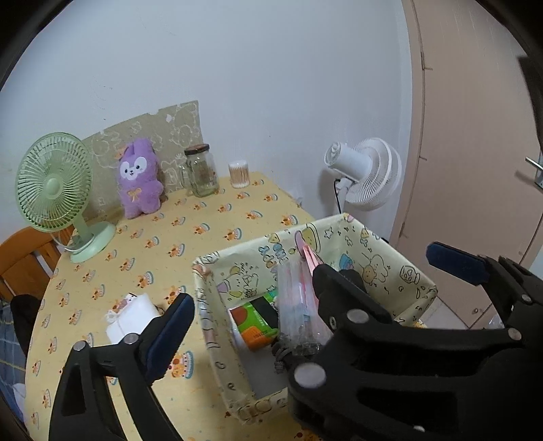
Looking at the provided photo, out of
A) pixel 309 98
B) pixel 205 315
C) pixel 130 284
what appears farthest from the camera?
pixel 309 98

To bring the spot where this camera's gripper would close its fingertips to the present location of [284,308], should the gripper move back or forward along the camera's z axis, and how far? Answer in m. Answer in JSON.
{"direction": "forward", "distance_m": 0.054}

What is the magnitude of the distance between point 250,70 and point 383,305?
0.709 m

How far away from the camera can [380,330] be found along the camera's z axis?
0.053 meters

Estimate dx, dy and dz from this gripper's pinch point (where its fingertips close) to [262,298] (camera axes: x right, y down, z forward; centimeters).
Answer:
(-1.4, 3.8, 10.9)

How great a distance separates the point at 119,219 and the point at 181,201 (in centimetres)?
21.6

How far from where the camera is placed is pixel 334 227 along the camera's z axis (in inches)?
9.96

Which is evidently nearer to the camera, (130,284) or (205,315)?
(205,315)

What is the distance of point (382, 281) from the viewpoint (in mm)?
209

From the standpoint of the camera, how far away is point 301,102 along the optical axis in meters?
0.635

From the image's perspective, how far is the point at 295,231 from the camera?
23.2 centimetres

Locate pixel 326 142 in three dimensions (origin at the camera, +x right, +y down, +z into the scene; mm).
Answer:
(211, -380, 766)

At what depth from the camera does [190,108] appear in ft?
1.671

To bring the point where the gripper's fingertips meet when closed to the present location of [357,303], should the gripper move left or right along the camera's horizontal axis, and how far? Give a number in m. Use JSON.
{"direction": "right", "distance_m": 0.031}

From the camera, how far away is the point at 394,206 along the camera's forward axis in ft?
3.741

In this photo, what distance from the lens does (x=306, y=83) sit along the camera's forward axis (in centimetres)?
59.7

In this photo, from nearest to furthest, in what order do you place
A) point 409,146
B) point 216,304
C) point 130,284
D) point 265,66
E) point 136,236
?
1. point 216,304
2. point 130,284
3. point 136,236
4. point 265,66
5. point 409,146

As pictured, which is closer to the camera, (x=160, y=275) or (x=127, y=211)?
(x=160, y=275)

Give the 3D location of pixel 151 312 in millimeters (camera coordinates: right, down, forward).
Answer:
(-146, 89, 207)

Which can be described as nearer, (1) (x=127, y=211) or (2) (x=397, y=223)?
(1) (x=127, y=211)

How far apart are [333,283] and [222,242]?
324 mm

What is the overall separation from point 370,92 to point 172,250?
979mm

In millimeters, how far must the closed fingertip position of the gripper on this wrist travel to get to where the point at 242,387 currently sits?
72

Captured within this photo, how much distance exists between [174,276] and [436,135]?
1206 mm

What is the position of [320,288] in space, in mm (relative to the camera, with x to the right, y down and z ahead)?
(23, 25, 100)

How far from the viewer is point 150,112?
1.507 feet

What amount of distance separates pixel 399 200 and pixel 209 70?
1197 millimetres
